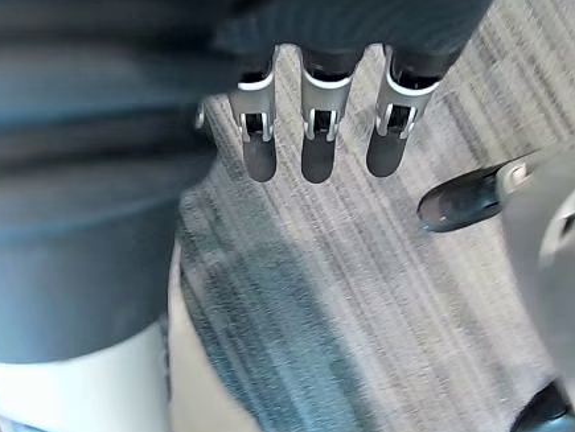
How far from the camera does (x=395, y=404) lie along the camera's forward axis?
0.55 m

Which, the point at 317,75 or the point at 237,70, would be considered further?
the point at 317,75

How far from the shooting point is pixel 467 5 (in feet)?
0.23

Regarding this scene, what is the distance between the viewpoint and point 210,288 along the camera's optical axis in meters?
0.59

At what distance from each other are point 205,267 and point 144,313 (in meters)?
0.55

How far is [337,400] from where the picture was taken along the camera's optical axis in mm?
561

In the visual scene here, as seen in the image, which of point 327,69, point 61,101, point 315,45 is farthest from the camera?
point 327,69

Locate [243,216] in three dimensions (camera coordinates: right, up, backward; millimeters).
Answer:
(-65, -1, -600)

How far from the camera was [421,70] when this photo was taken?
4.49 inches

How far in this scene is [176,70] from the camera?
5.3 centimetres

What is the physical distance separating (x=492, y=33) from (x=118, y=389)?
66.2cm

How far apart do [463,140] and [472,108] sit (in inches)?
1.76

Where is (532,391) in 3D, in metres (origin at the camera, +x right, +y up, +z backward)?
(0.350, -0.251, -0.542)

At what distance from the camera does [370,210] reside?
1.915 ft

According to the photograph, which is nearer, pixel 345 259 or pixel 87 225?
pixel 87 225

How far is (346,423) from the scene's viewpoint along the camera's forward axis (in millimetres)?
557

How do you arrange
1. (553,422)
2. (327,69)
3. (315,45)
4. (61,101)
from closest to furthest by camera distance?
(61,101)
(315,45)
(327,69)
(553,422)

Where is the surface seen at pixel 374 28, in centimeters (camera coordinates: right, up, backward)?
(1.5, 3.1, -7.2)

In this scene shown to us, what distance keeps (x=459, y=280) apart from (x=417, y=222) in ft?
0.34

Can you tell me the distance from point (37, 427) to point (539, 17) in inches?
28.00

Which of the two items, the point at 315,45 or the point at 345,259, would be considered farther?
the point at 345,259

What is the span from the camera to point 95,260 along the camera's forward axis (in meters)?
0.06

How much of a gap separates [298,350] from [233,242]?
0.19 m
